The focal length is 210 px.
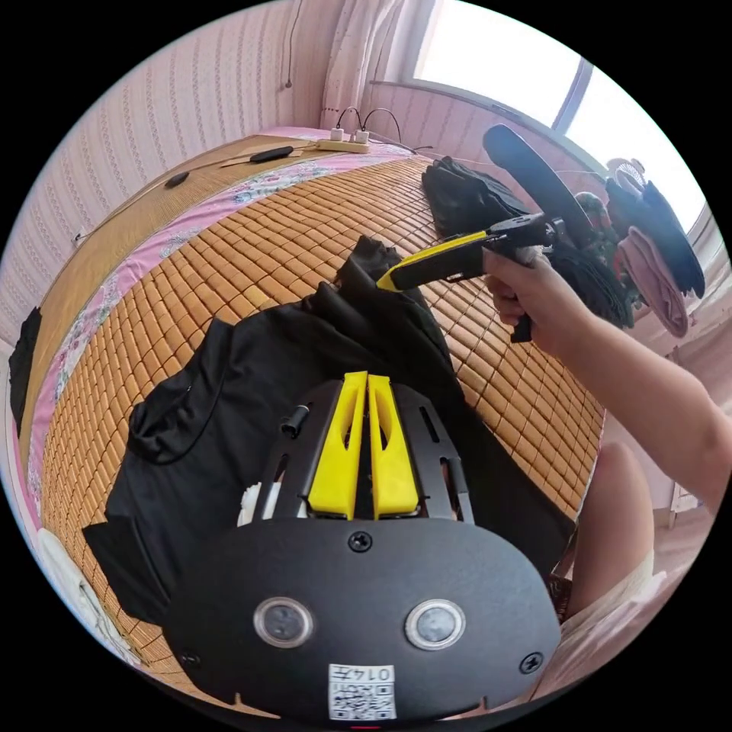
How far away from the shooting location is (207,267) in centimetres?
30.6

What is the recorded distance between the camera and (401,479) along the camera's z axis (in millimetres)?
67

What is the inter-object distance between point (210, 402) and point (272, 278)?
0.688 feet

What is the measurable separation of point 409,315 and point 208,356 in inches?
10.64

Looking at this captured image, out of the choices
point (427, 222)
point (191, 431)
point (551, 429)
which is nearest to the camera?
point (191, 431)

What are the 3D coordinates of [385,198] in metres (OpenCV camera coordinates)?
(0.046, -0.453, 0.447)

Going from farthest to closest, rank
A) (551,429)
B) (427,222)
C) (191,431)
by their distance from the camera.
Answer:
(427,222) > (551,429) > (191,431)

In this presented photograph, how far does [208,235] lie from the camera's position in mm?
335

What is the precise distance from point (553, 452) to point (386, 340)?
13.12 inches

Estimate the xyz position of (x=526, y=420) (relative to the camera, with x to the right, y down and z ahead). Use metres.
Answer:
(0.246, 0.072, 0.275)

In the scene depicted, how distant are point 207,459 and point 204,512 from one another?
70 mm

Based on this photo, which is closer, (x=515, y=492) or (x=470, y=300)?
(x=515, y=492)

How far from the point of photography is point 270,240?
0.34 meters

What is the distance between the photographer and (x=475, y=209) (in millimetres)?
324

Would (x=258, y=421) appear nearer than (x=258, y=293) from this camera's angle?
Yes

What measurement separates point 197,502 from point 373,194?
2.369 feet

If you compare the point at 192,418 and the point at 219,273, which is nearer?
the point at 192,418

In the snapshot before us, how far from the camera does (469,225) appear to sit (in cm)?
36.6

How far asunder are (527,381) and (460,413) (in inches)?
6.08

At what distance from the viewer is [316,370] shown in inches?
10.15

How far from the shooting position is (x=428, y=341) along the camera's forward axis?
261 mm

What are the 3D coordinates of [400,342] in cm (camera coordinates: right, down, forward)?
(4.2, -3.9, 26.9)

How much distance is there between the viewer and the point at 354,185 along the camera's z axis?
1.524 ft
